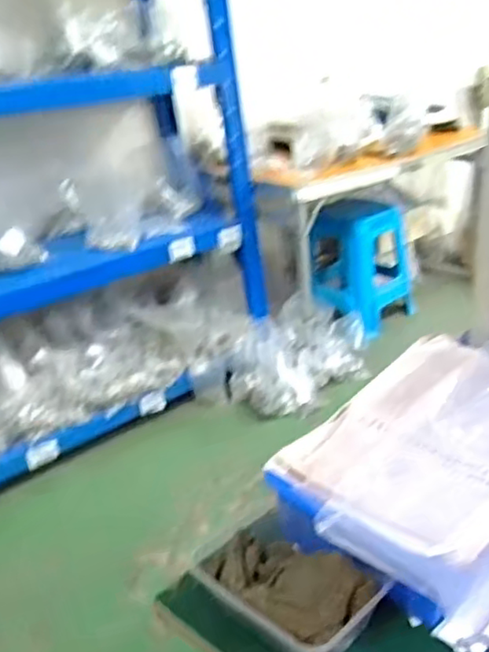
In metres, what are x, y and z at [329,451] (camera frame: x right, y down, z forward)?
(0.083, 0.122, 0.588)

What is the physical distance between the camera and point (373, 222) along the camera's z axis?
7.975ft

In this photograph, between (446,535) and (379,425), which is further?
(379,425)

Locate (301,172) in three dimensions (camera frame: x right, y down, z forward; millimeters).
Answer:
(213, -507, 2247)

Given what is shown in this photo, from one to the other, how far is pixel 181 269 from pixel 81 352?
0.502 m

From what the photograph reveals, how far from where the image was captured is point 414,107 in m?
2.624

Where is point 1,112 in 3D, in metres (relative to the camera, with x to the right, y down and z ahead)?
(-0.657, -0.573, 2.038)

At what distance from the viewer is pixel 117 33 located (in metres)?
2.028

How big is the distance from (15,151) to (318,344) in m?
1.102

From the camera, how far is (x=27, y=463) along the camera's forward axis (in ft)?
6.262

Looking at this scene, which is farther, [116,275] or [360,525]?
[116,275]

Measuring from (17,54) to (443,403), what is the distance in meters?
1.908

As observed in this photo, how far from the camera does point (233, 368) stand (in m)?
2.247

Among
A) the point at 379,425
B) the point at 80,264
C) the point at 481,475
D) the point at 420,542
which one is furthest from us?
the point at 80,264

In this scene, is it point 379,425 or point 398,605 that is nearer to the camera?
point 398,605

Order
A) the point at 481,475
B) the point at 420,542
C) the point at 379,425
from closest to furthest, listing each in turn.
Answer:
the point at 420,542 → the point at 481,475 → the point at 379,425

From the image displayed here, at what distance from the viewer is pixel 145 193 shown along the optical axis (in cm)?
217.8

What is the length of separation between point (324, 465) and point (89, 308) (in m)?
1.757

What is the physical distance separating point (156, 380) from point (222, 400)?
235mm

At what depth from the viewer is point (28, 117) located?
82.51 inches

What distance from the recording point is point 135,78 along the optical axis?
7.248ft

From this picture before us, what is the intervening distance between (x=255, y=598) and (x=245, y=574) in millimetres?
47

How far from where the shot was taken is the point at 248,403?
7.138 feet
